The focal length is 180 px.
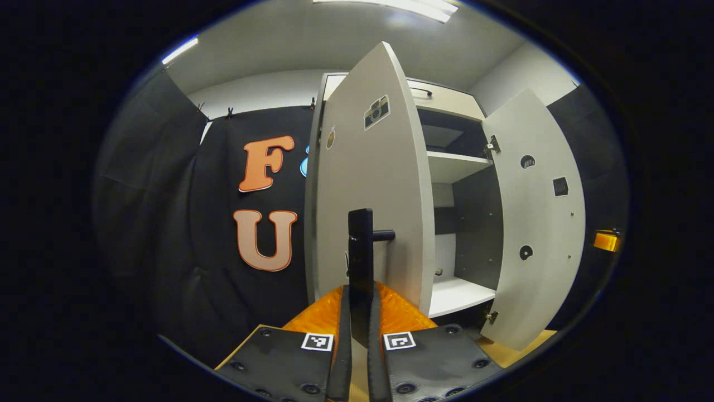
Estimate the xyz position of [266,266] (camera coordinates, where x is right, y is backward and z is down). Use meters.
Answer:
(-0.364, -0.614, 0.288)

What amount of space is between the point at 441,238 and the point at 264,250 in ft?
2.151

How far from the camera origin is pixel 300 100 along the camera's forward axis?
795mm

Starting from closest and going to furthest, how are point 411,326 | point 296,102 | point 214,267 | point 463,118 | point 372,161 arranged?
point 411,326, point 372,161, point 463,118, point 214,267, point 296,102

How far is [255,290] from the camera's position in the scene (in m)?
0.598

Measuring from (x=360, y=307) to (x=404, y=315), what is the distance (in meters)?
0.031

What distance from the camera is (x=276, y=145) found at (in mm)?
662

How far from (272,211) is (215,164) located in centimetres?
43.2

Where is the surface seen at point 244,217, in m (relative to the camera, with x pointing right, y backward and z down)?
(-0.446, -0.611, 0.062)

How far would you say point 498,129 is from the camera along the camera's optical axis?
0.278 metres

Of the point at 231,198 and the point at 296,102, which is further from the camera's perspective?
the point at 296,102

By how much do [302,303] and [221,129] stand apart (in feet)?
3.379

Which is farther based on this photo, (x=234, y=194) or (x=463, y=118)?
(x=234, y=194)

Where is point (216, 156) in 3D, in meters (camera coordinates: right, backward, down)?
(-0.692, -0.650, -0.267)

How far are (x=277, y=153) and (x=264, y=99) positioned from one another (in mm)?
520

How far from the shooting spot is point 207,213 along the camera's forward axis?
61.3cm

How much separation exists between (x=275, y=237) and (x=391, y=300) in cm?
63.5

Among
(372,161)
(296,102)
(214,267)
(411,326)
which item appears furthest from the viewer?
(296,102)

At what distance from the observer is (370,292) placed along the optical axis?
0.097 metres

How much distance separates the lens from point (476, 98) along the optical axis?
0.313 meters

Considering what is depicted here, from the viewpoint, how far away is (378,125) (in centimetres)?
14.5

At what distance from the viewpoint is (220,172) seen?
2.113 ft
